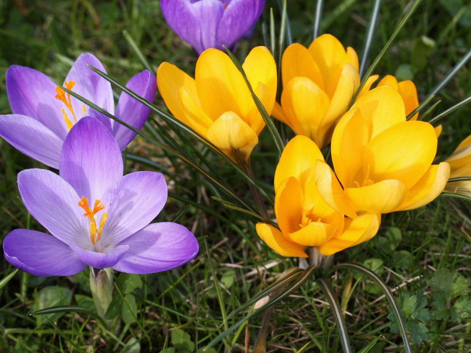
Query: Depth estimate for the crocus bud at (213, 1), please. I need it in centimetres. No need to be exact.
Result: Close to 34 cm.
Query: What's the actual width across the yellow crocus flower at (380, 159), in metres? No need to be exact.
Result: Looks like 0.04 m.
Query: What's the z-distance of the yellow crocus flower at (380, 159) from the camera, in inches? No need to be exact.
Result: 12 in, roughly.
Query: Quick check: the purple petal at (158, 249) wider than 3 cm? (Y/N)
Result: N
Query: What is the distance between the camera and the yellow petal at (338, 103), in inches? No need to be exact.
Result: I'd estimate 12 in.
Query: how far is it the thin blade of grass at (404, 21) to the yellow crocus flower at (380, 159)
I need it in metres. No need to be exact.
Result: Somewhere around 0.05 m.
